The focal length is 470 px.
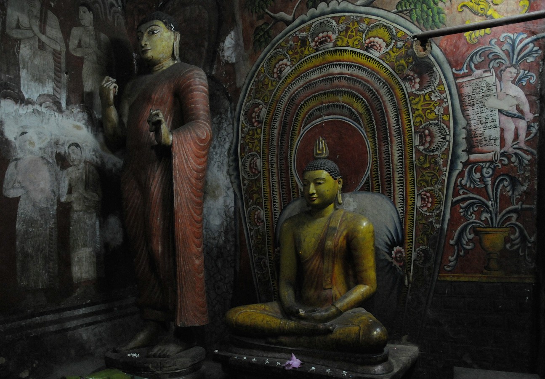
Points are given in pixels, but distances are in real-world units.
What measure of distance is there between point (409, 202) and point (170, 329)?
1926 mm

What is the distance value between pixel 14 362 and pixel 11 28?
7.70ft

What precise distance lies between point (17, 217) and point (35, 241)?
222 mm

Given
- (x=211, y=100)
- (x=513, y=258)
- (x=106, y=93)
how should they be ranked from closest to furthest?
(x=513, y=258) → (x=106, y=93) → (x=211, y=100)

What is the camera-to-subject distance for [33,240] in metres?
3.38

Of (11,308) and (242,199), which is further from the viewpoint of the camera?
(242,199)

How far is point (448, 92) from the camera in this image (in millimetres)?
3264

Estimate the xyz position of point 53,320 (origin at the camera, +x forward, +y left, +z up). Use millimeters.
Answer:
(3436, 1617, -964)

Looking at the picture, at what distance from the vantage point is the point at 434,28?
332 centimetres

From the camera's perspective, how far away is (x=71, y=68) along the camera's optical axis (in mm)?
3801

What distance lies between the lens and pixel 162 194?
3.28 meters

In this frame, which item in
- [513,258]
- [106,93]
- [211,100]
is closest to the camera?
[513,258]

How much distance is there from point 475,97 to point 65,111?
3.08 m

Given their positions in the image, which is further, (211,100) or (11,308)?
(211,100)

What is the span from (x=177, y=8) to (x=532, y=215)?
345 centimetres

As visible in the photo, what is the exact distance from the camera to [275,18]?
394 cm

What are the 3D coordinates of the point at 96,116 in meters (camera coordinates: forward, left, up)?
(3.97, 1.50, 0.62)

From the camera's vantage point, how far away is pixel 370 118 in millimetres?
3549

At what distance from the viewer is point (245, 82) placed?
4066mm

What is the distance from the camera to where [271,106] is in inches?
154

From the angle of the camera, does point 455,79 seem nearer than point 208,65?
Yes

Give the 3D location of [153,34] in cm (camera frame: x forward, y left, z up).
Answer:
(358, 91, 119)

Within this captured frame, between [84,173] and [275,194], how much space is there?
157cm
